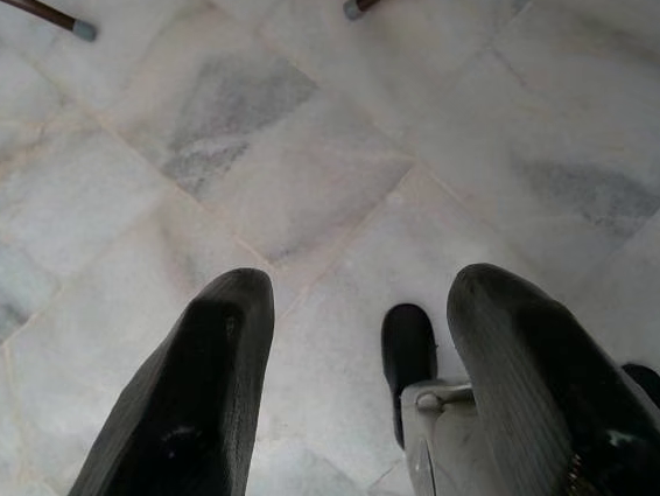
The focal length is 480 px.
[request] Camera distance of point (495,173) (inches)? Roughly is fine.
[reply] Roughly 26 in from the viewpoint.
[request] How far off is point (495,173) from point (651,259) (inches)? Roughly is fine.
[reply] 9 in
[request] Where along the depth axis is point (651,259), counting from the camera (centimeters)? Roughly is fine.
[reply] I'd estimate 64 cm.
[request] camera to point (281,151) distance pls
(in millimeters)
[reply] I'd say 707 mm.
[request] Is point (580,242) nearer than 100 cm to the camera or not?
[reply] Yes
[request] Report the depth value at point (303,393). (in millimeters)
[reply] Point (303,393) sits about 670 mm away.
